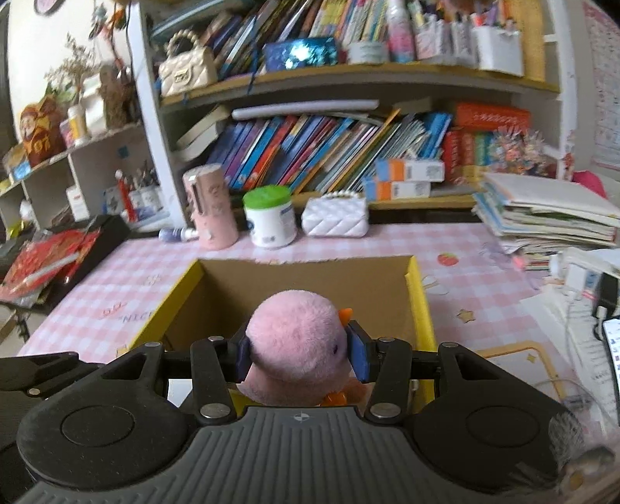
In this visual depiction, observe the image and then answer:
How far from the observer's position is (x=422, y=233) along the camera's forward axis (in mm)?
543

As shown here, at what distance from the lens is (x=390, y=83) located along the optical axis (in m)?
0.572

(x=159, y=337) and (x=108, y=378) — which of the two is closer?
(x=108, y=378)

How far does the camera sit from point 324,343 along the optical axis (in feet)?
0.360

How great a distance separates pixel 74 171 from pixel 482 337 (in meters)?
1.111

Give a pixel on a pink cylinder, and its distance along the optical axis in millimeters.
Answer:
(210, 207), 548 millimeters

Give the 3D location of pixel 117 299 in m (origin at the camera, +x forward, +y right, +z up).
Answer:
(0.484, -0.355, -0.082)

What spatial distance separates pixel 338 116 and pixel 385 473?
0.647 m

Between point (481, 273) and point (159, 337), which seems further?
point (481, 273)

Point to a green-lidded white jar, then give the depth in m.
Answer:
[271,217], 0.529 m

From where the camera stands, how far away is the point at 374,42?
0.424m

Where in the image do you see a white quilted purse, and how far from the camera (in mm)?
(334, 217), 537 mm

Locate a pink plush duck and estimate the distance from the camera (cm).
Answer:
(298, 340), 10.8 cm

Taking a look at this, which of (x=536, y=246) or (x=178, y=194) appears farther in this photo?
(x=178, y=194)

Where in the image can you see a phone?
(612, 344)

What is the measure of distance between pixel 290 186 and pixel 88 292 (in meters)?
0.533

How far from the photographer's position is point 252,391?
113 mm

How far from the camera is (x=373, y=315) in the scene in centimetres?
31.4

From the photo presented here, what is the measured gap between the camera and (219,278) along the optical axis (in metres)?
0.330

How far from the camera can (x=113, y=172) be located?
882 millimetres

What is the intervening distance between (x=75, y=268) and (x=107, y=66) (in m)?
0.502

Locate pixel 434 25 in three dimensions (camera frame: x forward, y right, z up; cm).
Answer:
(36.6, 25.3, 43.3)
